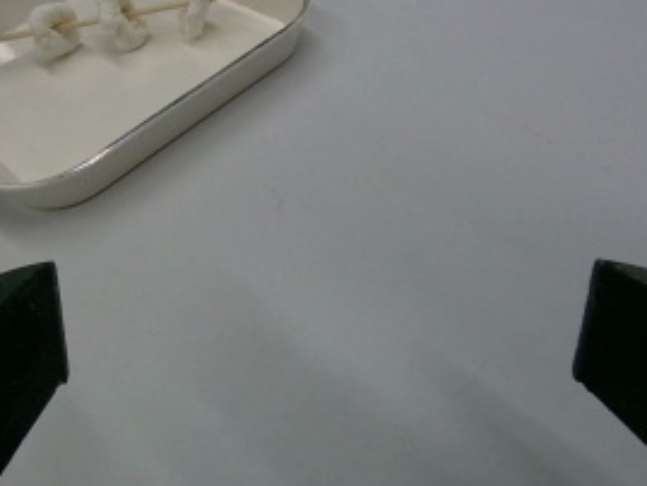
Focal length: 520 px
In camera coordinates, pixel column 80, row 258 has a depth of 15.9 cm.
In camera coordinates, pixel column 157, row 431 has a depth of 12.5 cm.
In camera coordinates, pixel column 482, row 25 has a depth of 22.2 cm.
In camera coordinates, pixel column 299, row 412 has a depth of 12.7 cm.
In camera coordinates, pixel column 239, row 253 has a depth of 15.7 cm.
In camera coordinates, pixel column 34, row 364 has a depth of 7.5 cm.
